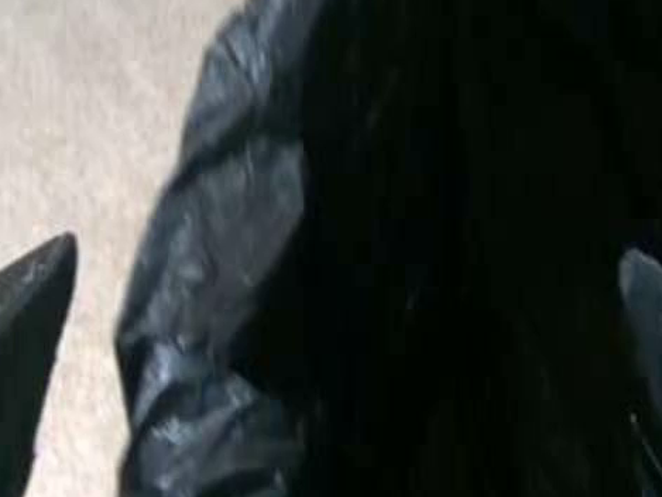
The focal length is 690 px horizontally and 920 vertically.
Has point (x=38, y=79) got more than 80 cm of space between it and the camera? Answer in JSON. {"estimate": false}
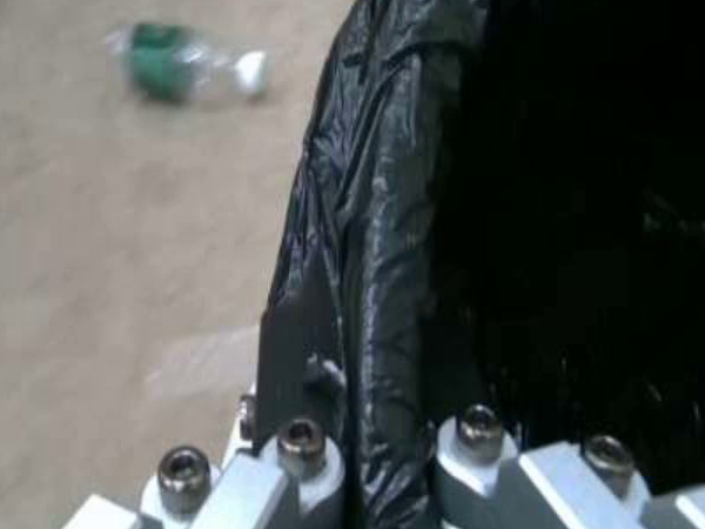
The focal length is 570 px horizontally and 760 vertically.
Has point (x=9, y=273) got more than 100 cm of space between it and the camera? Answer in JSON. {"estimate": false}
